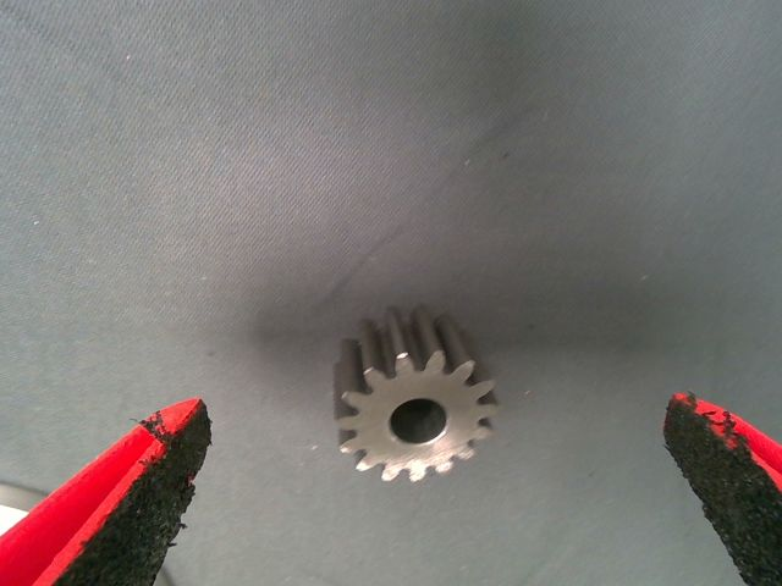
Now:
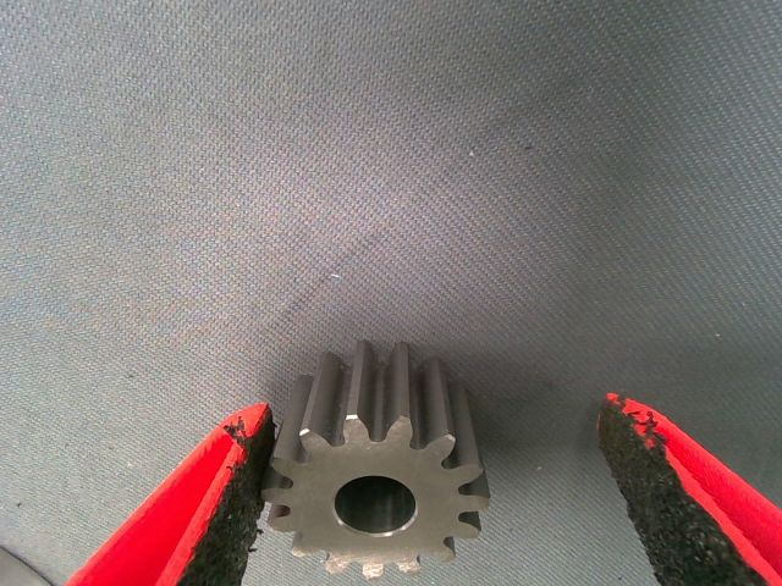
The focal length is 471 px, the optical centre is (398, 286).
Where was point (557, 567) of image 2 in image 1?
[545, 470]
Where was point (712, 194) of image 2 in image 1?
[631, 179]
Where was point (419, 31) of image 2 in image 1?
[428, 80]
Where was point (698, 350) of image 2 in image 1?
[631, 290]
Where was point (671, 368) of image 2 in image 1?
[614, 304]
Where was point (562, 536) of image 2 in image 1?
[547, 445]
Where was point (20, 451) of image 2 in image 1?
[118, 426]
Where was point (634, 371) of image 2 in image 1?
[589, 310]
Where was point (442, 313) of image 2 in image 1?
[451, 279]
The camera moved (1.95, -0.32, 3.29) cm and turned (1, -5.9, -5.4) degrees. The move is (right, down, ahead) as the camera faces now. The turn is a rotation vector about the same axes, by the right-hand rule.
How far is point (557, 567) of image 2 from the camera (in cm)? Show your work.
Same point in image 1: (545, 470)
Lens distortion: small
With the camera's turn undone = (545, 470) rotated by (-1, 5.9, 5.4) degrees = (582, 503)
Shift in y = 503 − 567 = -64 px
Pixels from centre = 503 − 286 = 217 px
Depth = (focal length × move down − pixels from centre × move ahead) ÷ shift = (471 × (-0.32) − 217 × 3.29) ÷ (-64) = (-150.72 − 713.93) ÷ (-64) = -864.65 ÷ (-64) = 13.5 cm
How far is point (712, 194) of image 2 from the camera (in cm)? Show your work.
Same point in image 1: (631, 179)
Lens distortion: small
With the camera's turn undone = (631, 179) rotated by (-1, 5.9, 5.4) degrees = (703, 207)
Shift in y = 207 − 194 = 13 px
Pixels from centre = 207 − 286 = -79 px
Depth = (focal length × move down − pixels from centre × move ahead) ÷ shift = (471 × (-0.32) − (-79) × 3.29) ÷ 13 = (-150.72 − (-259.91)) ÷ 13 = 109.19 ÷ 13 = 8.4 cm
